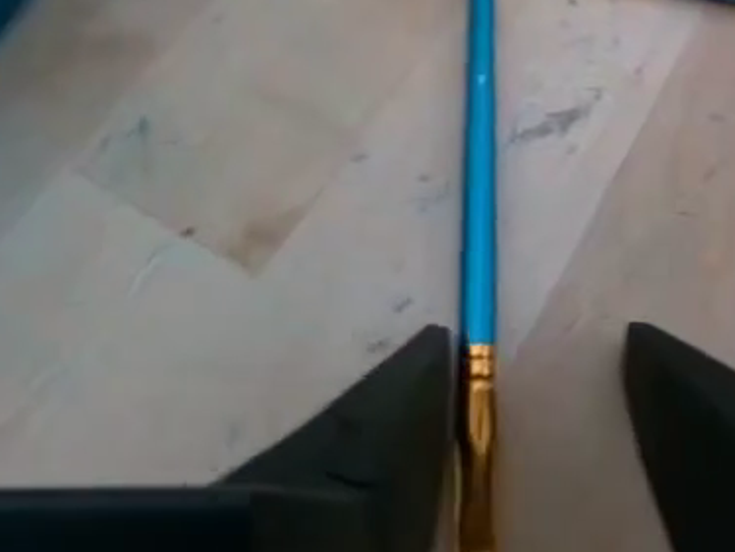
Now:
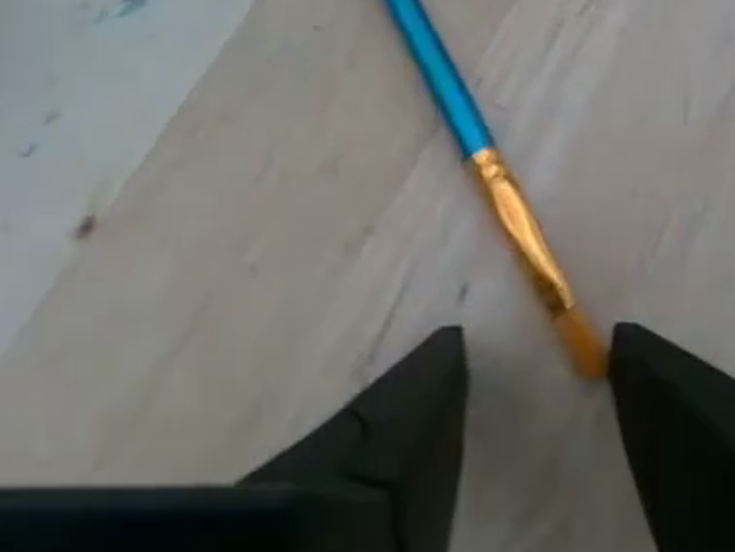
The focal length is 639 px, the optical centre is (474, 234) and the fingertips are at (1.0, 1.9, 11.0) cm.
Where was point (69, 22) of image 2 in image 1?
[406, 196]
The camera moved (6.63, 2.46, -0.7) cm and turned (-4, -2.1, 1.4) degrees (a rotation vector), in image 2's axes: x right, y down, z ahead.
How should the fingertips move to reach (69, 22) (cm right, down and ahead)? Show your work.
Same point in image 1: (406, 196)
Lens distortion: small
Without the rotation = (406, 196) rotated by (4, 2.1, -1.4) degrees = (428, 153)
Parallax in x = 428 − 69 = 359 px
Pixels from centre = 428 − 474 = -46 px
Depth = (focal length × move right − pixels from centre × move ahead) ÷ parallax = (639 × 6.63 − (-46) × (-0.7)) ÷ 359 = (4236.57 − 32.2) ÷ 359 = 4204.37 ÷ 359 = 11.7 cm
Right of the camera = (x − centre x) × depth ÷ focal length = (69 − 474) × 11.7 ÷ 639 = -7.4 cm
Down from the camera = (y − centre y) × depth ÷ focal length = (22 − 234) × 11.7 ÷ 639 = -3.9 cm
Offset = (right, down, depth) − fingertips = (-7.4, -3.9, 11.7) − (1.0, 1.9, 11.0) = (-8.4, -5.8, 0.7) cm
Between the fingers? no
